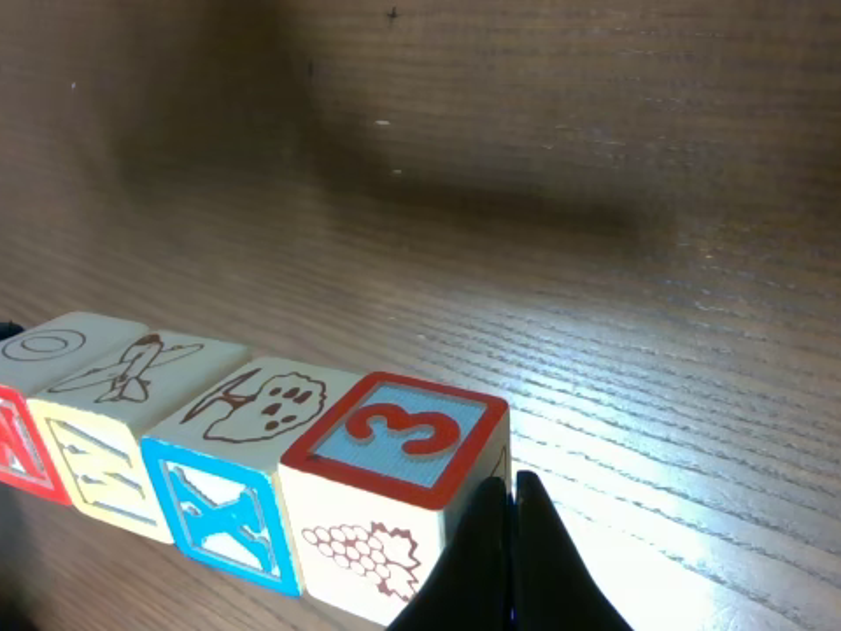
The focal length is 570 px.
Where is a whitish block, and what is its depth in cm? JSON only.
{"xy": [212, 449], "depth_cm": 10.0}
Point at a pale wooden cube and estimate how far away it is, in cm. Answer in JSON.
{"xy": [388, 465], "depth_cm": 9.2}
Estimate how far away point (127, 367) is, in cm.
12.6
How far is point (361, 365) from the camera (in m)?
0.214
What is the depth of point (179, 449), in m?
0.102
